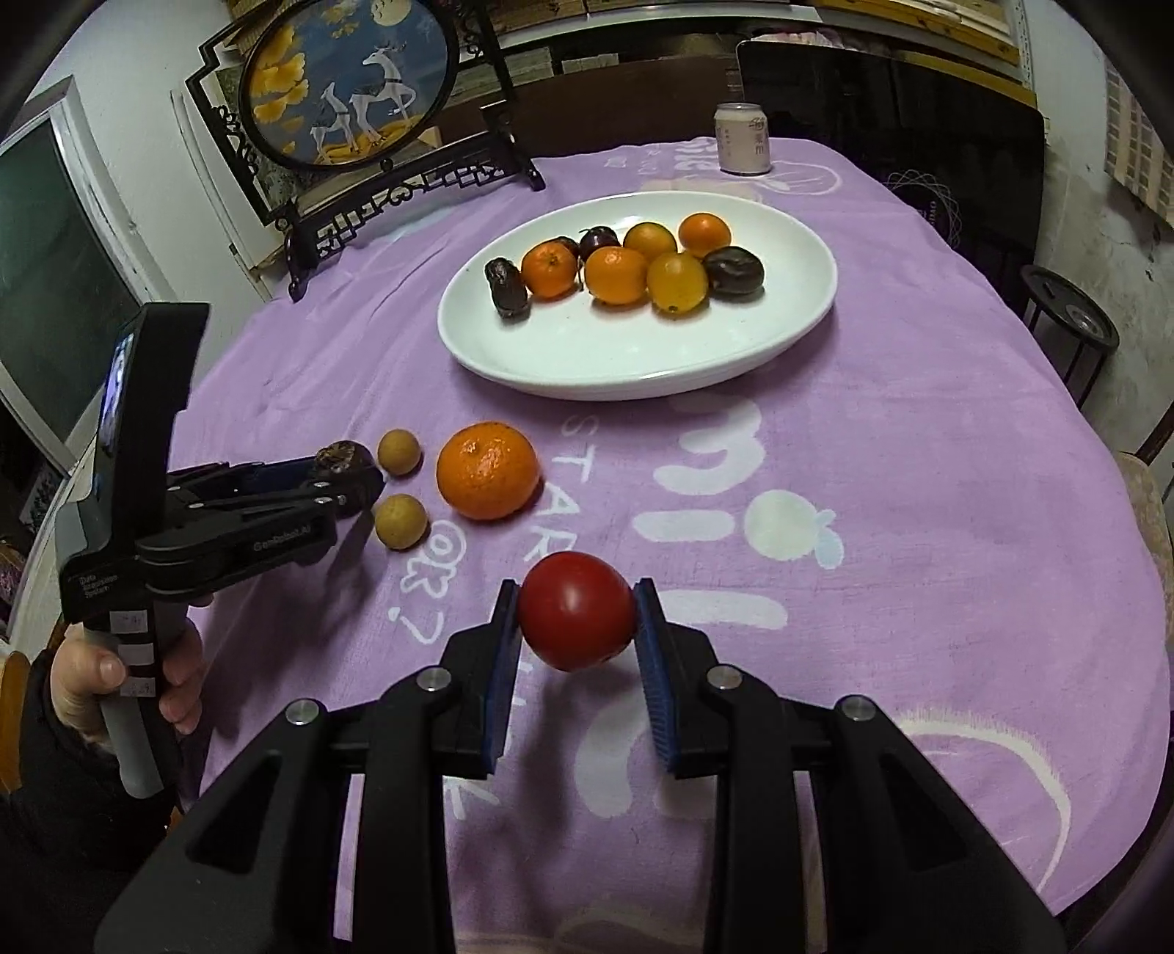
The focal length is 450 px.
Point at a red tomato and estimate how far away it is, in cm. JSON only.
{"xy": [578, 621], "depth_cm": 9.9}
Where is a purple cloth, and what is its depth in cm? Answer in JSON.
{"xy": [917, 478], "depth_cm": 15.8}
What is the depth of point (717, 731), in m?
0.064
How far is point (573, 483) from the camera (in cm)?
20.3
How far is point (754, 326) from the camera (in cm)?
23.3
